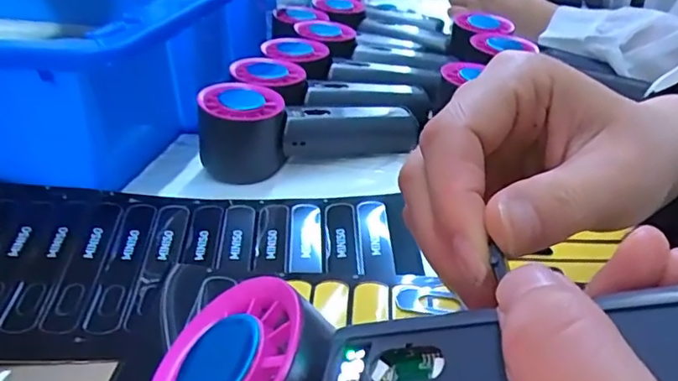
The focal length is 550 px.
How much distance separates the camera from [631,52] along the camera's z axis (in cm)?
47.9

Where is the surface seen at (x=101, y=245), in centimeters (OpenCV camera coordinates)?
(-13.1, 3.0, 30.7)

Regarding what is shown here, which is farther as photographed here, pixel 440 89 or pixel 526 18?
pixel 526 18

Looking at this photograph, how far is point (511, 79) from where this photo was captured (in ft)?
0.535

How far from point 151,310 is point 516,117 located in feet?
0.677

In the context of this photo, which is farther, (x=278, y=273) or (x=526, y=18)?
(x=526, y=18)

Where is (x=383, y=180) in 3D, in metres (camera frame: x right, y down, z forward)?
(0.031, -0.007, 0.393)

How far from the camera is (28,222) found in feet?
1.029

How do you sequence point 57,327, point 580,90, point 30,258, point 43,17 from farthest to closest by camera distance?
point 43,17 → point 30,258 → point 57,327 → point 580,90

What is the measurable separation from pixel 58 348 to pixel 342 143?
222 millimetres

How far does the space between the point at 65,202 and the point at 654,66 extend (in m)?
0.471

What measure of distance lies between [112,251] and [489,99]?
23.0 cm

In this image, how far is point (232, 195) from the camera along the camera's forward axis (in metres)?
0.381

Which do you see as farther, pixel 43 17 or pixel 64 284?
pixel 43 17

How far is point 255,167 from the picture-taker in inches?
15.27

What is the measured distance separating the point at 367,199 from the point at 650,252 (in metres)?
0.222

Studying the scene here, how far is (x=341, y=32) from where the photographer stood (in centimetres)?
51.5

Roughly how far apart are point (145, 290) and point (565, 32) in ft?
1.486

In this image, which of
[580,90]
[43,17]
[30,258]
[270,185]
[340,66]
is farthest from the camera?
[43,17]

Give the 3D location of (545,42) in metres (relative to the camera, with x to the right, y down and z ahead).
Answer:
(0.198, -0.142, 0.529)

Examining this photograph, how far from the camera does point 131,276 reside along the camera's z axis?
0.295 meters

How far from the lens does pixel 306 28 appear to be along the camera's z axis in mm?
510

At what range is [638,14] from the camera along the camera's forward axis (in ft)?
1.626
